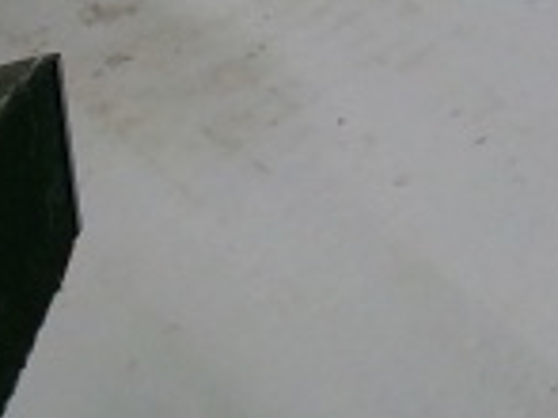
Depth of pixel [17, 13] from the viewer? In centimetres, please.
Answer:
around 31.0 cm
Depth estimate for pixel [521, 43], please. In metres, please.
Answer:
around 0.295 m
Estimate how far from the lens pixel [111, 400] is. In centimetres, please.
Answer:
around 19.8 cm
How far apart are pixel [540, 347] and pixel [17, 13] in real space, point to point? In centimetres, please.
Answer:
around 22.2 cm
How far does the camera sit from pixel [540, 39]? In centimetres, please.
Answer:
around 29.7 cm
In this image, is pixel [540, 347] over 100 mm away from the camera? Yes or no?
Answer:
yes
